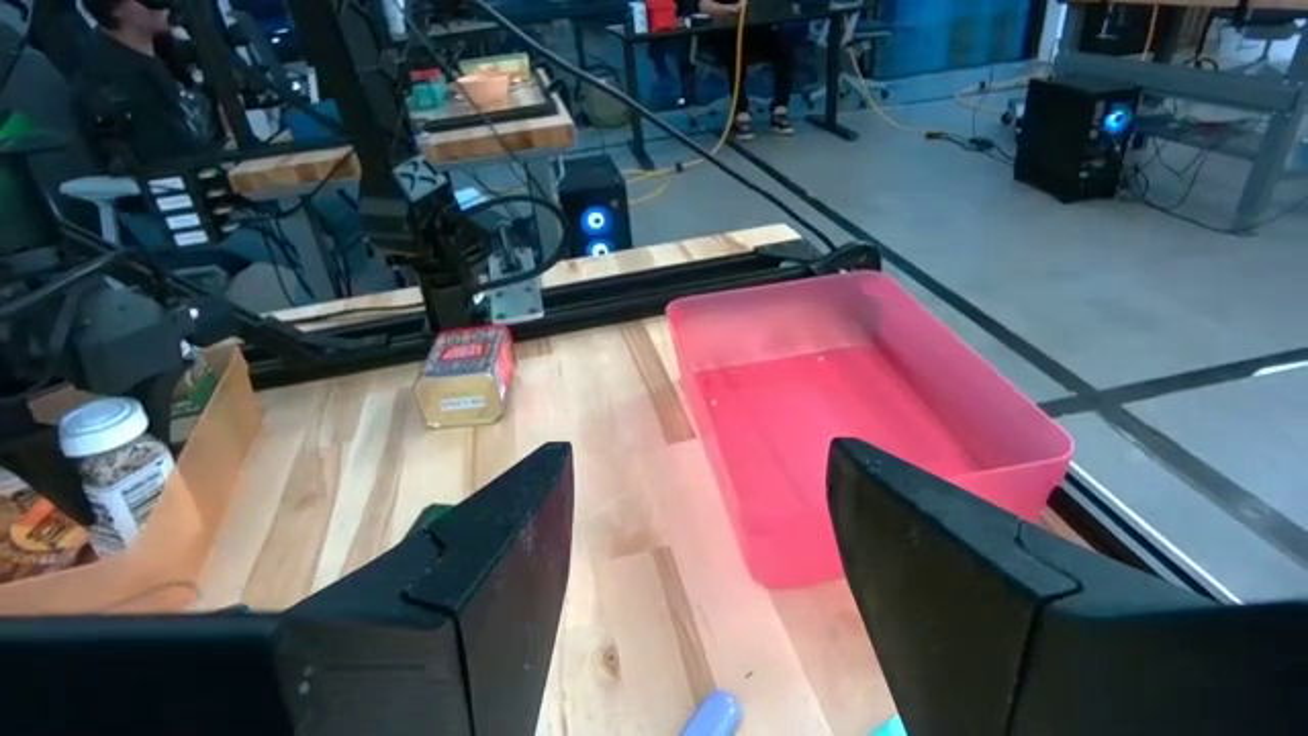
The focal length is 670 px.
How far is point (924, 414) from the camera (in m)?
0.520
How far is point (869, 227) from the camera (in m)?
2.842
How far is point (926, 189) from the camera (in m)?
3.198
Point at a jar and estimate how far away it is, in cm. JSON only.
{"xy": [125, 458], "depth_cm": 38.8}
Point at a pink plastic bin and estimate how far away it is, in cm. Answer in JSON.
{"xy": [820, 358], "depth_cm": 60.3}
